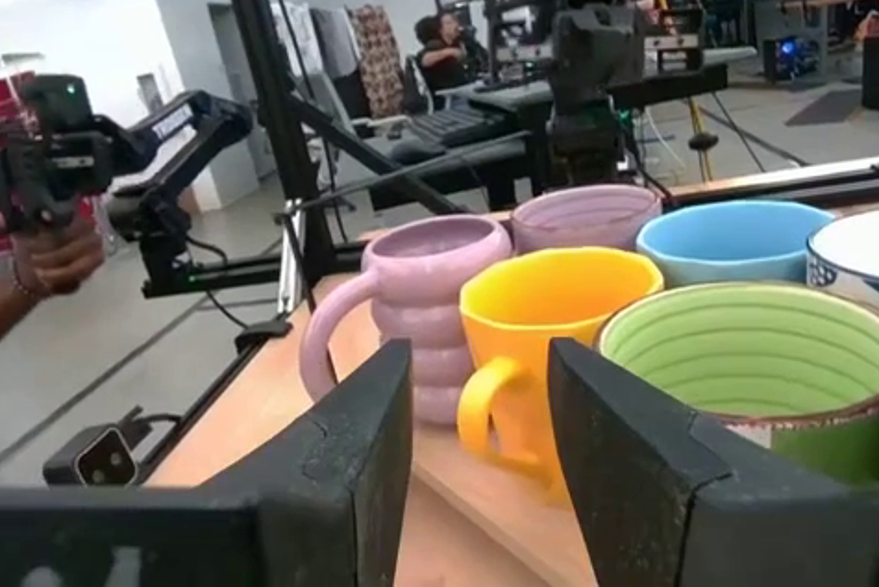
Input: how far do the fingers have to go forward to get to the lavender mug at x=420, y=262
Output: 19.3 cm
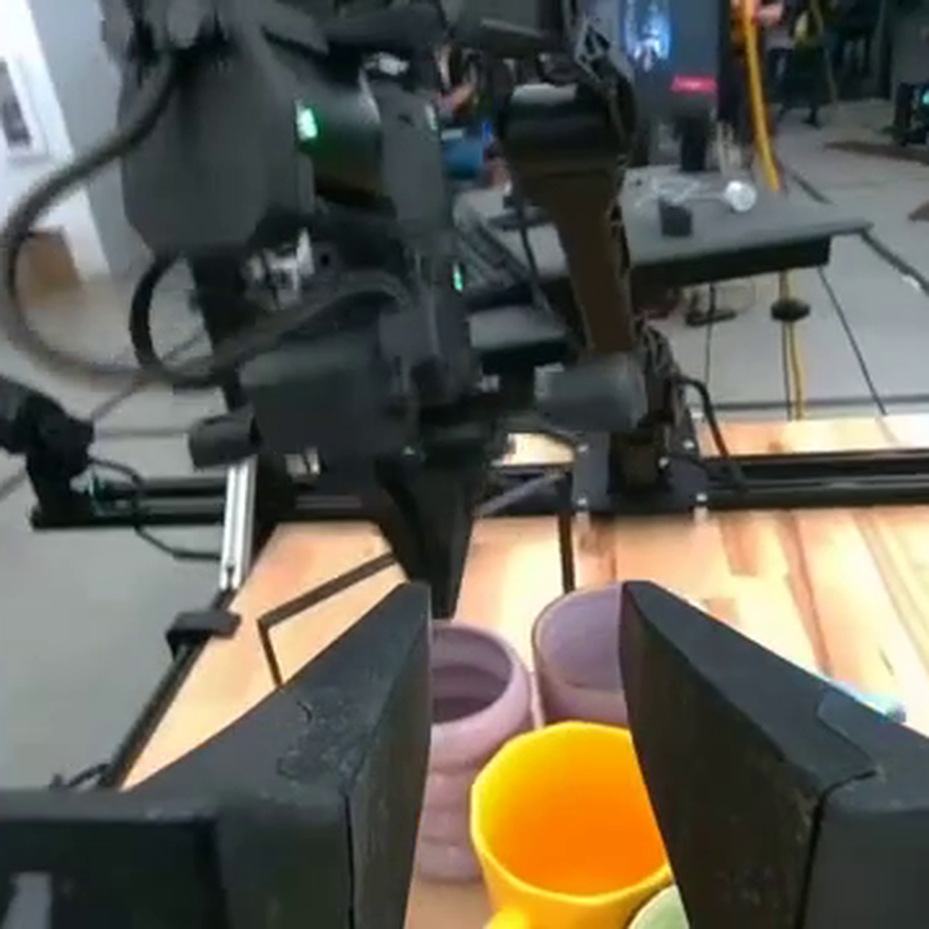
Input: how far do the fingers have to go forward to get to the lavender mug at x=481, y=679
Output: 26.0 cm
